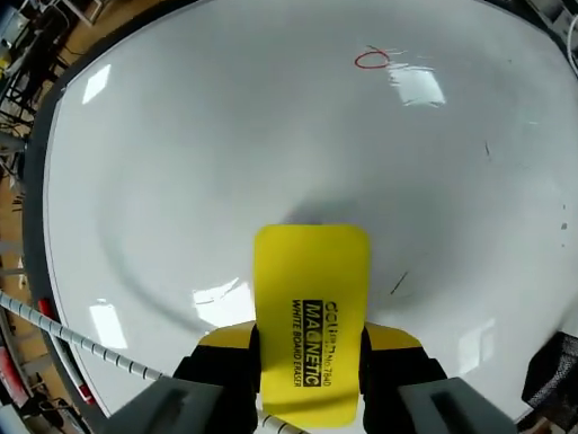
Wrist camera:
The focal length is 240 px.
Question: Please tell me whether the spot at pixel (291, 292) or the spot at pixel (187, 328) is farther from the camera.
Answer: spot at pixel (187, 328)

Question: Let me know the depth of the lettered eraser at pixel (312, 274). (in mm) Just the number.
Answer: 91

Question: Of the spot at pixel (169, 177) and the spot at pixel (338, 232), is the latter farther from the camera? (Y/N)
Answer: N

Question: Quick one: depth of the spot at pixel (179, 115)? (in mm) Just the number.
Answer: 154

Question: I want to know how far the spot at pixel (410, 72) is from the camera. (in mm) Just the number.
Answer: 141

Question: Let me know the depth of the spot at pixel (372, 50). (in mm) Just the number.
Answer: 145

